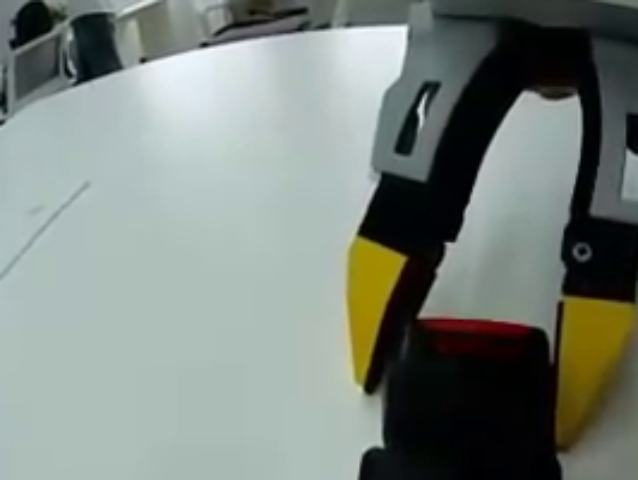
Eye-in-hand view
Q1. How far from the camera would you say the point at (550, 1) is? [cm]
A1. About 12.4 cm.

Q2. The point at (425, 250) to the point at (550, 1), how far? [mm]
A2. About 88 mm.

